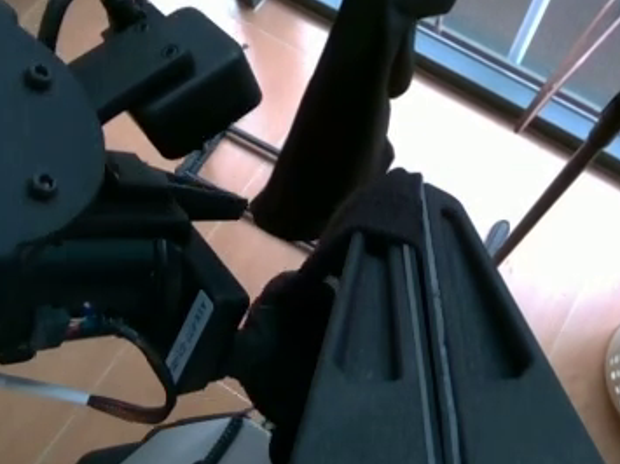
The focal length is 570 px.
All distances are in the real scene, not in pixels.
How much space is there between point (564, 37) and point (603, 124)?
77.8cm

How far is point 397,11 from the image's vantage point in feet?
1.351

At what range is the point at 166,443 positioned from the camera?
98.1 centimetres

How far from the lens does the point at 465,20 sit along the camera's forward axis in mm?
1375

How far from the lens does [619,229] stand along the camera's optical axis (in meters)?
1.307

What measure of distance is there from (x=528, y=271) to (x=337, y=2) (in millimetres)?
861

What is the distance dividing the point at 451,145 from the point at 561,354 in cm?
56.5

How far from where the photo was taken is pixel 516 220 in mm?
1327

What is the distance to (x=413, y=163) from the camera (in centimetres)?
139.9

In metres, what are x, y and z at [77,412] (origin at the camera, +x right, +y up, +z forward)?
(-0.485, -0.381, 1.249)

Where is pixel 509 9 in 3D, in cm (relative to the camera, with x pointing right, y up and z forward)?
(45.9, 51.3, 126.2)

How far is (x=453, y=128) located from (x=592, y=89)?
1.136ft

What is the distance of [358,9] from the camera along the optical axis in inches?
16.57

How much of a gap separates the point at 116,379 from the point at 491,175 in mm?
987

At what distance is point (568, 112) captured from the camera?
135.7 centimetres

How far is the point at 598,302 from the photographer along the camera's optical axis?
1254mm

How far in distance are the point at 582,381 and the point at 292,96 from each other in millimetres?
982

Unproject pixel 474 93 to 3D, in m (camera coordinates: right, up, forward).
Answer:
(0.426, 0.359, 1.432)
